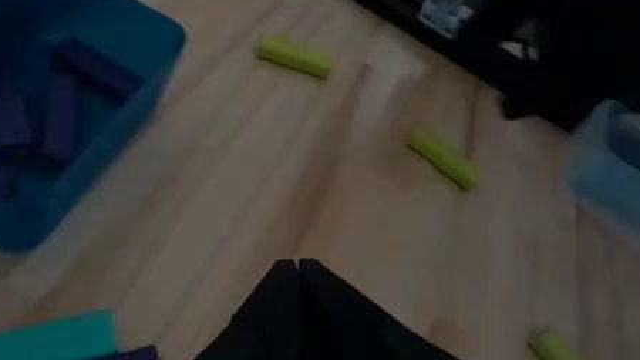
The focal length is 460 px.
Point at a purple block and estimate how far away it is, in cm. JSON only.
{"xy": [63, 111], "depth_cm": 31.3}
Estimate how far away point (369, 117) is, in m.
0.455
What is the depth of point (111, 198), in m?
0.305
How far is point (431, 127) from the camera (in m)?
0.483
